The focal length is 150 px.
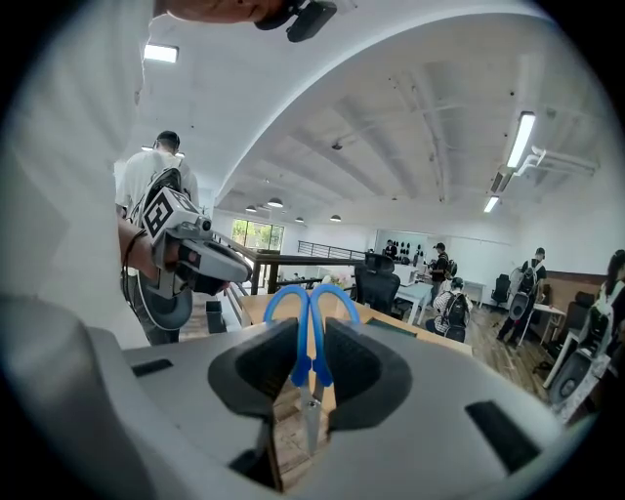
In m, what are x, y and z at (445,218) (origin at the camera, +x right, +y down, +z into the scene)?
(4.295, -0.981, 3.928)

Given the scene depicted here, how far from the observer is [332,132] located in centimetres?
253.2

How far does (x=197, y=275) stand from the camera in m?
0.205

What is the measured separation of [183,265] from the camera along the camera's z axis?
18.8 centimetres

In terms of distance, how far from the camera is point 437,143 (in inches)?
71.69

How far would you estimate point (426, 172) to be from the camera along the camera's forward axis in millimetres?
2976

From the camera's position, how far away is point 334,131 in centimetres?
248.7

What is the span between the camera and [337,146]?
212.0cm

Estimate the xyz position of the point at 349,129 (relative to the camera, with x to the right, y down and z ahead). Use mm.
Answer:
(637, -2262, 2353)

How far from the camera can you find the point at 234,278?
0.208 m

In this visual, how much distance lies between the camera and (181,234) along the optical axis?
0.579ft

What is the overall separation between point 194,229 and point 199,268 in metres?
0.066

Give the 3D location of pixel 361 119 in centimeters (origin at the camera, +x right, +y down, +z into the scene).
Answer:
(78.9, -219.8, 201.1)
